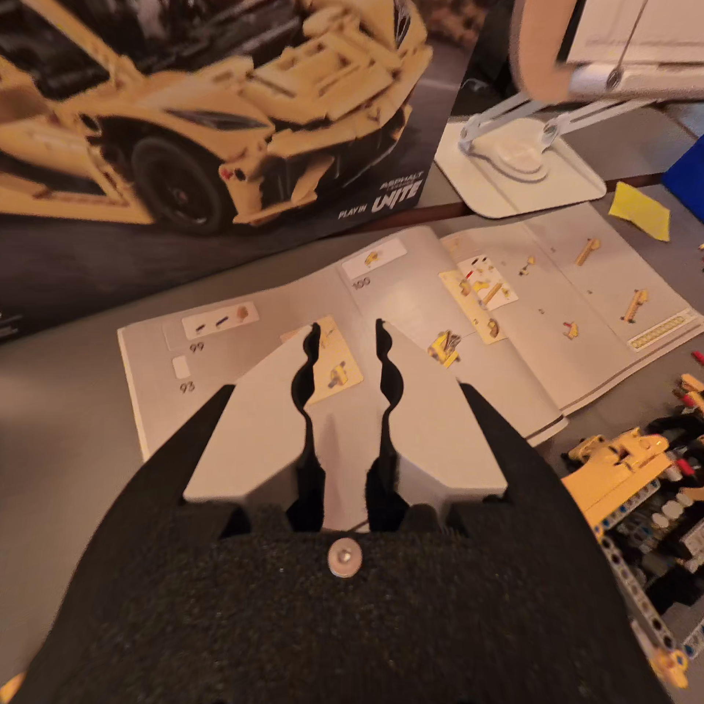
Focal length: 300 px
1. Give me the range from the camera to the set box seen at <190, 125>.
Roughly 6.0 in from the viewpoint.
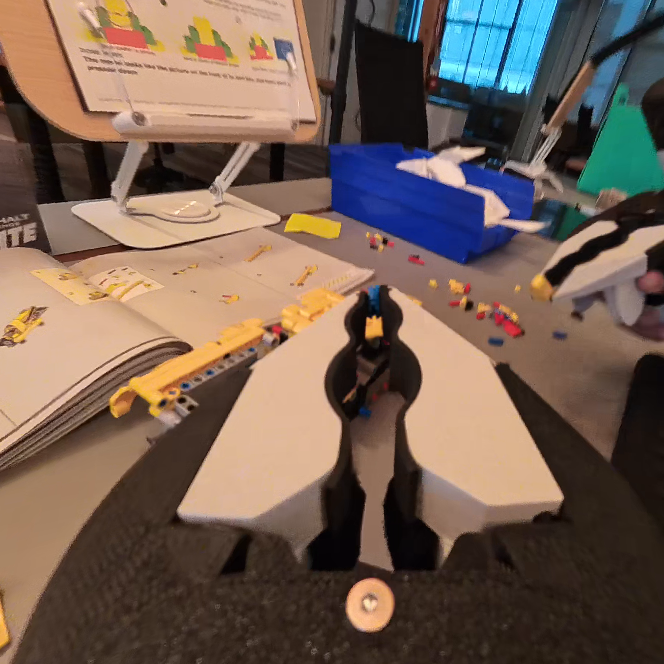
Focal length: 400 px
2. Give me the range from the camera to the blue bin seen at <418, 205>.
Roughly 22.2 in from the viewpoint.
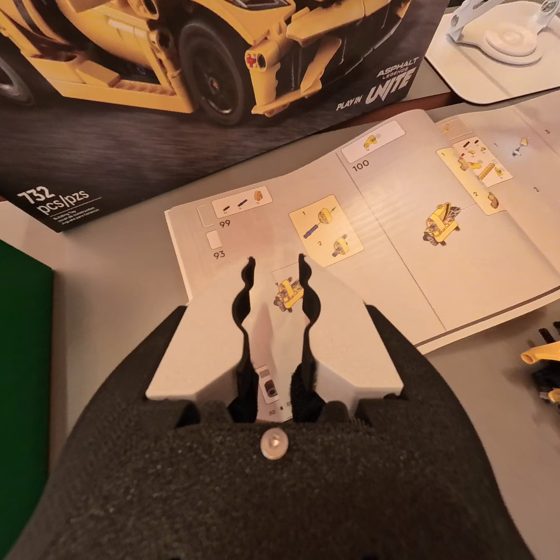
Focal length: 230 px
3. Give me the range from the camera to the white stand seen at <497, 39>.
Roughly 11.7 in from the viewpoint.
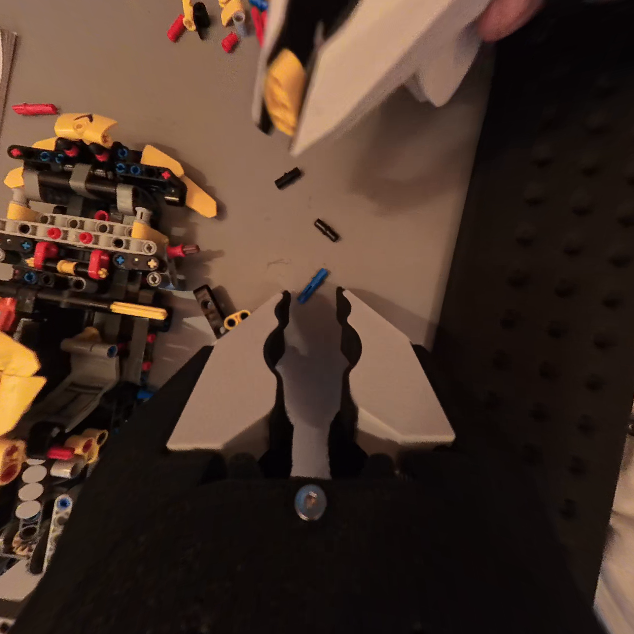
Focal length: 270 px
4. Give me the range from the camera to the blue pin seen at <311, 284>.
Roughly 6.0 in from the viewpoint.
